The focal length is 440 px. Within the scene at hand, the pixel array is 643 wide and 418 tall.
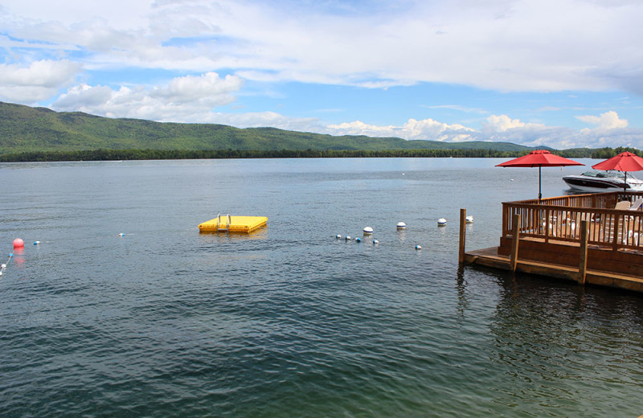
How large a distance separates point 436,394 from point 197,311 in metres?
8.66

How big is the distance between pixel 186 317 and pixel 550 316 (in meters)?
11.7

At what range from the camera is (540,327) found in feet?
43.8

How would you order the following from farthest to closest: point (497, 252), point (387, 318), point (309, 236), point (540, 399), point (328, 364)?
point (309, 236) > point (497, 252) > point (387, 318) > point (328, 364) > point (540, 399)

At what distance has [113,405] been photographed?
9.45m

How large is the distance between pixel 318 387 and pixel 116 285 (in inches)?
467

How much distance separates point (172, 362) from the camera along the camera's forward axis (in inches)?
442

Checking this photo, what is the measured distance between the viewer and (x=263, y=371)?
35.4ft

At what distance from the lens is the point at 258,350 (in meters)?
11.9

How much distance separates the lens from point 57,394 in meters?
9.97

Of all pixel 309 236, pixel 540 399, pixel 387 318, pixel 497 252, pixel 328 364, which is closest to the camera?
pixel 540 399

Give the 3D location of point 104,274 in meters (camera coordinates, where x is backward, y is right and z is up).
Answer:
(-20.25, -9.91, -2.99)

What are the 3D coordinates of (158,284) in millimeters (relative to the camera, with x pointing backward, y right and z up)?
(-18547, -6796, -3138)

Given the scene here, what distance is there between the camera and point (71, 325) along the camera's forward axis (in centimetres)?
1398

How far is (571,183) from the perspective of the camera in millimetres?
57344

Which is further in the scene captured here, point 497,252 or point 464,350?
point 497,252

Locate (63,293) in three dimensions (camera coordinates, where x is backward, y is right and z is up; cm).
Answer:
(-1739, -1009, -332)

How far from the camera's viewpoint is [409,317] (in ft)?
46.6

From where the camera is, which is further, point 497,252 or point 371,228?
point 371,228

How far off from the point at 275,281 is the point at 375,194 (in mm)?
43846

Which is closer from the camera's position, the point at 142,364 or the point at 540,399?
the point at 540,399

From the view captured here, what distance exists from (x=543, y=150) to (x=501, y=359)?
42.2 feet

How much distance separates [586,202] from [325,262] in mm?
12429
